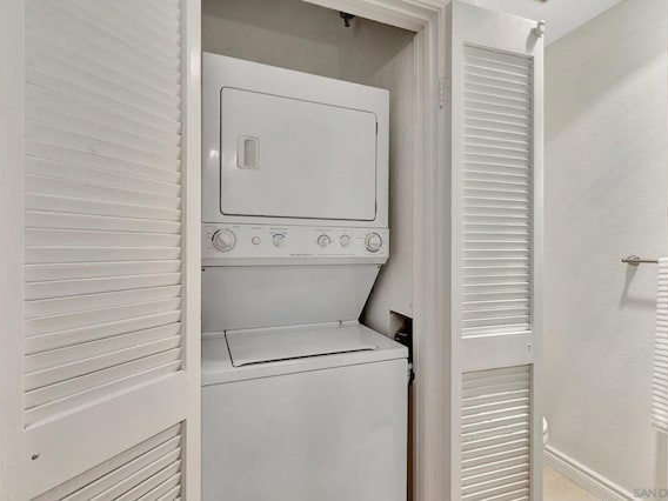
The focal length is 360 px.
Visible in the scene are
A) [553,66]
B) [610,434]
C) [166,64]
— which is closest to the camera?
[166,64]

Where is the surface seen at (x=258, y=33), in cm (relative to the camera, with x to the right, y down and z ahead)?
(-38, -108, 183)

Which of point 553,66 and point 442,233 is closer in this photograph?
point 442,233

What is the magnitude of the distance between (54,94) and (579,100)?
2421 mm

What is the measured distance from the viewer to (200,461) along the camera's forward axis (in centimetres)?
104

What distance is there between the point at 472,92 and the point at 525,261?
0.68 meters

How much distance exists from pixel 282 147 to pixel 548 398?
2228 millimetres

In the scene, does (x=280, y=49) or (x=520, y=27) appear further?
(x=280, y=49)

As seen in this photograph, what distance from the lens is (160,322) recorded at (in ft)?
3.02

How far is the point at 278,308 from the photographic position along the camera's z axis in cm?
156

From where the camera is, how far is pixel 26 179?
653 mm

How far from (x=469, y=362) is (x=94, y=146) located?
131 cm

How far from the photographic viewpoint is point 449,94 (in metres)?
1.30

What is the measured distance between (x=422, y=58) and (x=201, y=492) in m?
1.69

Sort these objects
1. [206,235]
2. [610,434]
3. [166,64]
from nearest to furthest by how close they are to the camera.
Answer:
[166,64] < [206,235] < [610,434]

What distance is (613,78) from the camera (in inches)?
73.1

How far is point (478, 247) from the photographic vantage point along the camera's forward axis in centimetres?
135

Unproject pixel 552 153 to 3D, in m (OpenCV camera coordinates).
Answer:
(1.36, -0.61, 2.23)

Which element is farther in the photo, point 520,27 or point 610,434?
point 610,434

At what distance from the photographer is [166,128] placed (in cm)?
93

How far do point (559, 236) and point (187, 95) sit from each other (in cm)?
217

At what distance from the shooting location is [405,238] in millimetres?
1553

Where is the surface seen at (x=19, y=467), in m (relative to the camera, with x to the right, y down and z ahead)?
(-0.53, 0.37, 0.63)
